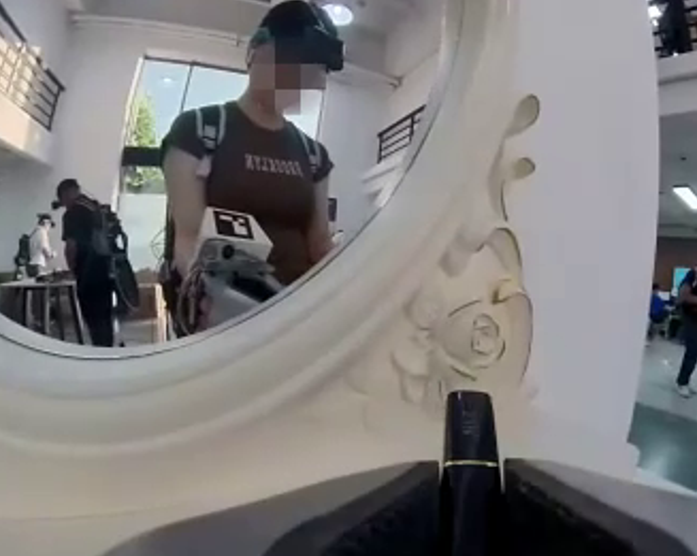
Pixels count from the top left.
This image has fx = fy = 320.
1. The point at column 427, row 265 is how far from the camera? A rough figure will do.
22 centimeters
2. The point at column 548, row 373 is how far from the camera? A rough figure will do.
37 centimeters
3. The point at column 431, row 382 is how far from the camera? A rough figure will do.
24 centimeters
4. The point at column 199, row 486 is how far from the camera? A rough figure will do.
19 centimeters
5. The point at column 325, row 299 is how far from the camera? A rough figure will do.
20 centimeters
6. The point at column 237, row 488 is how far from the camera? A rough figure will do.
20 centimeters
